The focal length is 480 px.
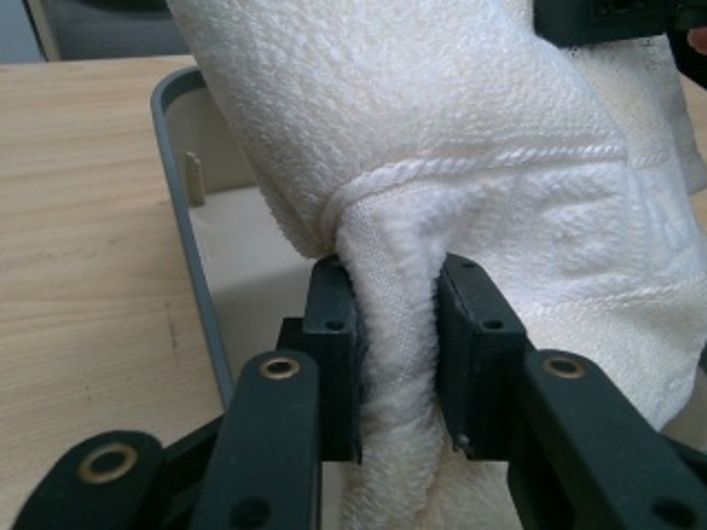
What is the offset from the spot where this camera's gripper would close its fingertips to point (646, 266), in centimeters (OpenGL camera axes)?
(7.1, 0.7, -1.6)

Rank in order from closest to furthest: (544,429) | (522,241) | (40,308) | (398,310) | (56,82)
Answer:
1. (544,429)
2. (398,310)
3. (522,241)
4. (40,308)
5. (56,82)

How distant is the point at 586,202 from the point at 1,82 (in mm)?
427

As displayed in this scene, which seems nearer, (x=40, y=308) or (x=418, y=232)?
(x=418, y=232)

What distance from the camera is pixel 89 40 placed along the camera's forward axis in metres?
1.43

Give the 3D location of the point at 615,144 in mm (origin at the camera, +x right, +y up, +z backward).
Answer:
(67, 31, -123)

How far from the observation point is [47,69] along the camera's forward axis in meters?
0.38

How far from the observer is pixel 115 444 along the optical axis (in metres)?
0.06

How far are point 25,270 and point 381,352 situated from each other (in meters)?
0.26

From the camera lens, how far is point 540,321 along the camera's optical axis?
113mm

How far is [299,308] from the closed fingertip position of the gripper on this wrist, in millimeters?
170

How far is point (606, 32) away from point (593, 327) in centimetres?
10.3

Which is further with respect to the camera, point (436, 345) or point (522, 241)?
point (522, 241)

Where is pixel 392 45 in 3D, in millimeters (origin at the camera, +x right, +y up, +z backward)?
(8, 45, -98)

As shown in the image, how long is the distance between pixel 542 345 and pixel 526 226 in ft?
0.10

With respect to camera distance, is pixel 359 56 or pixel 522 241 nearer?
pixel 359 56

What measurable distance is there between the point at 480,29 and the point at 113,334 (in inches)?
8.94

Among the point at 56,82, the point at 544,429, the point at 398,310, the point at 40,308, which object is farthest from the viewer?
the point at 56,82

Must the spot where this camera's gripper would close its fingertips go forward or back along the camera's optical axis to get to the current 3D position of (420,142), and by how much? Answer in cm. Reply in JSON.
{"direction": "back", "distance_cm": 1.8}

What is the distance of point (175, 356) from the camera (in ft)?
0.81

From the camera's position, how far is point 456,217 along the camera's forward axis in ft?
0.34

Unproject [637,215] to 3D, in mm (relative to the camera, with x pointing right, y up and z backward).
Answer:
(75, 13, -127)

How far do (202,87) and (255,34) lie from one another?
0.20 meters

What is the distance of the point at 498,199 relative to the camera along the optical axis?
0.363ft

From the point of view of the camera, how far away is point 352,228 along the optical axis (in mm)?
92

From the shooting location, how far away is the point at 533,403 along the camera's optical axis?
0.07 m

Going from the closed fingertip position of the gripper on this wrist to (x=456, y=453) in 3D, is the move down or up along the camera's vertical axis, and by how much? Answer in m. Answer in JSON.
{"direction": "down", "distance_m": 0.029}
